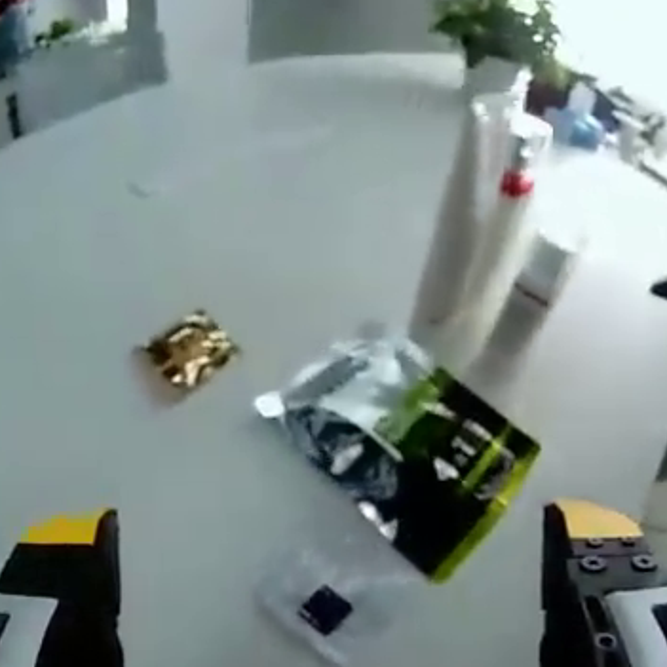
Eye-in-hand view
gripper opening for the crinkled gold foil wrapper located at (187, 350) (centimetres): 5.7
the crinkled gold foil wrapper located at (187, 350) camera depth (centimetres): 28.4
